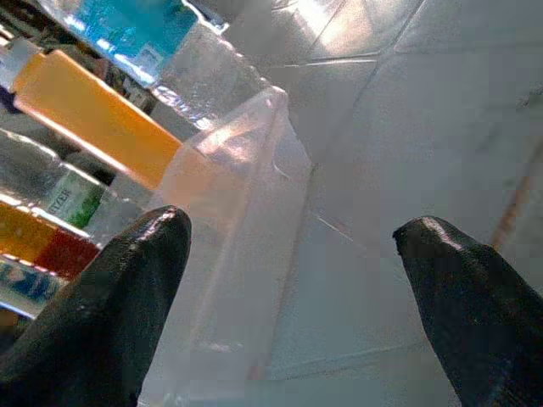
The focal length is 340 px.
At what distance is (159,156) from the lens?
0.272 m

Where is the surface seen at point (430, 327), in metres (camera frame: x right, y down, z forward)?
(0.040, 0.032, 0.085)

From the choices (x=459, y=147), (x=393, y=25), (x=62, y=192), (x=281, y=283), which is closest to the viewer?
(x=459, y=147)

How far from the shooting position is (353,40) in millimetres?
252

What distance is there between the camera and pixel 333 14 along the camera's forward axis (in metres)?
0.308

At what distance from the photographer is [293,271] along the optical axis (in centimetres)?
16.4

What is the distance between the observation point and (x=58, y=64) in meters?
0.231

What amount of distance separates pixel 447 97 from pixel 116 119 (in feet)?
0.724

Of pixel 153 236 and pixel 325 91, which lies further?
pixel 325 91

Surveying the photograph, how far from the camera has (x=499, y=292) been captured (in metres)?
0.064

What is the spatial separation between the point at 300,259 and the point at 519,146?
0.324 ft

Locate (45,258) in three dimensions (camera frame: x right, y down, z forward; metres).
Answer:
(-0.249, 0.062, 0.370)

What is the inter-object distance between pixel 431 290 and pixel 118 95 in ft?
0.834

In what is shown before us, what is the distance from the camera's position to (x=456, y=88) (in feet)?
0.490

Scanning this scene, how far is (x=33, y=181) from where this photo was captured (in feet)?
1.013

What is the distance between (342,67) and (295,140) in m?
0.073

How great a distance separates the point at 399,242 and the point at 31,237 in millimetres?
397

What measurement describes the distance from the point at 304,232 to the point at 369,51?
0.136m

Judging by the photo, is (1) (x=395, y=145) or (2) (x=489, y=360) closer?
(2) (x=489, y=360)

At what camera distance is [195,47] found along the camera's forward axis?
21.0cm

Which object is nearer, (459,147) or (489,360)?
(489,360)

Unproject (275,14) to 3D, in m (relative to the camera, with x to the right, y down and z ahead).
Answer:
(0.004, -0.250, 0.451)

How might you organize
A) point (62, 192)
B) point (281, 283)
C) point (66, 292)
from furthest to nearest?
point (62, 192) → point (281, 283) → point (66, 292)
